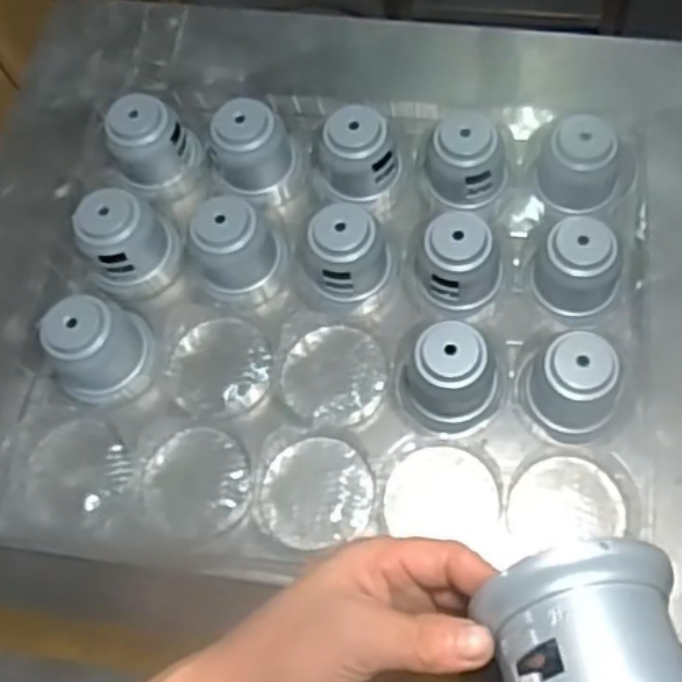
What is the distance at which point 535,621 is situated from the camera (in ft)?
1.12

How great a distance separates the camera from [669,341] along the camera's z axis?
2.357 feet

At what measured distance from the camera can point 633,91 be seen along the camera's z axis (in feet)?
2.82

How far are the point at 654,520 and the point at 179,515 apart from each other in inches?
16.01

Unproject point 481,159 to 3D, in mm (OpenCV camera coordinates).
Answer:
(131, -169, 755)

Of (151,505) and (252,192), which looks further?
(252,192)

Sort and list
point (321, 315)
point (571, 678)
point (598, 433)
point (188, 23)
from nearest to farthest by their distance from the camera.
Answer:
1. point (571, 678)
2. point (598, 433)
3. point (321, 315)
4. point (188, 23)

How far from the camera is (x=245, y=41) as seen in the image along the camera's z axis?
0.94 metres

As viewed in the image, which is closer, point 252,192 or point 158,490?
point 158,490

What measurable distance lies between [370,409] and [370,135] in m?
0.26

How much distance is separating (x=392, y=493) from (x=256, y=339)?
0.20m

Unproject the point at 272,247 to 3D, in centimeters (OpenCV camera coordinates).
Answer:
(-6.5, -9.1, 80.4)

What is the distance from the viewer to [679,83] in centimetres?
84.5

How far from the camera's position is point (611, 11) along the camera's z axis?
66.57 inches

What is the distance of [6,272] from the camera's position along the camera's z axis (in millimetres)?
878

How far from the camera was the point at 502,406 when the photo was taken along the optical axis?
2.377 ft

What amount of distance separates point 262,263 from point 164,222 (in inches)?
4.37

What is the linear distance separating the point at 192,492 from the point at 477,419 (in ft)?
0.85

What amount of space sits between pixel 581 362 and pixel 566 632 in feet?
1.16

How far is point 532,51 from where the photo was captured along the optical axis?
2.912 feet

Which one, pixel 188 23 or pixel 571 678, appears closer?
pixel 571 678

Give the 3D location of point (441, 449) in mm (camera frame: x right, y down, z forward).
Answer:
(89, 95, 722)

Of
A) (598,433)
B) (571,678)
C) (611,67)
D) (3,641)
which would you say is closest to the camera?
(571,678)
